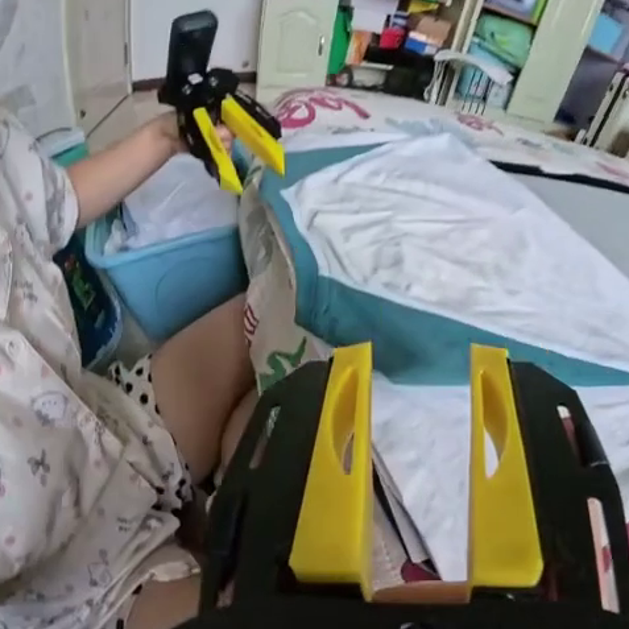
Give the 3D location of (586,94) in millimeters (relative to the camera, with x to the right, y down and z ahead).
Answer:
(2278, -2132, 2499)

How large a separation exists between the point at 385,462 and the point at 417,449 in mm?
26

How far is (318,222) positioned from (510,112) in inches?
123.82

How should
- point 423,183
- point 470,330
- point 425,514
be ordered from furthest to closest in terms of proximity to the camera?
point 423,183
point 470,330
point 425,514

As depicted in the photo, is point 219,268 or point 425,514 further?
point 219,268

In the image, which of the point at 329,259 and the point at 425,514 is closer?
the point at 425,514

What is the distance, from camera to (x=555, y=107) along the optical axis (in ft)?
8.32

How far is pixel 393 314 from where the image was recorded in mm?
315

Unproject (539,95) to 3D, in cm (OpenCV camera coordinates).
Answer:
(172.0, -190.6, 246.4)

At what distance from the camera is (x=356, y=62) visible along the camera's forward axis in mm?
2587

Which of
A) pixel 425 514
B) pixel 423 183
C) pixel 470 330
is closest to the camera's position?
pixel 425 514

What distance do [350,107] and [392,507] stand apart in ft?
2.49

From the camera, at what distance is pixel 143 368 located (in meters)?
0.68

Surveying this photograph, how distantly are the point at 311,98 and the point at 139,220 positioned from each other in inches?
21.47

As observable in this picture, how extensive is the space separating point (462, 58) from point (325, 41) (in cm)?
92.5

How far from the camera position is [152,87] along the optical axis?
2899mm

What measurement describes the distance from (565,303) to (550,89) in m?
3.22

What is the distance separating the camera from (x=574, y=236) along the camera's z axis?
0.45 meters

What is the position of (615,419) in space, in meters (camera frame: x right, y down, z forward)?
(0.254, 0.088, 0.241)

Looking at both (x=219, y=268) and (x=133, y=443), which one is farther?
(x=219, y=268)

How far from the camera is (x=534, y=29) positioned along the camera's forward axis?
6.877 feet

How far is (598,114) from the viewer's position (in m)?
2.11

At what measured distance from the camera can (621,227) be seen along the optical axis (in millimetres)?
504
